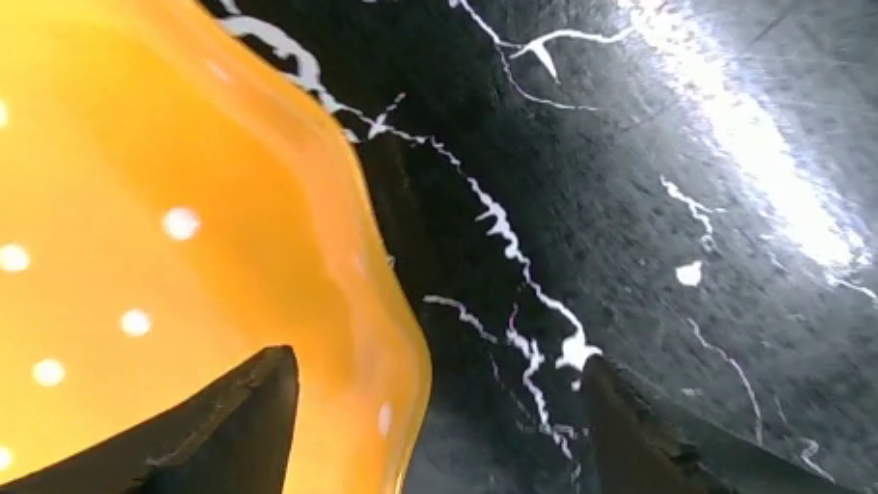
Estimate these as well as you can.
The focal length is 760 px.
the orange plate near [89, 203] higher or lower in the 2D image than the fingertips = higher
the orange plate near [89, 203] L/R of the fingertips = left
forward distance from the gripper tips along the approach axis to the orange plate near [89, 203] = 1.4 in
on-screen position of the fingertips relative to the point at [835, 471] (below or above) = above
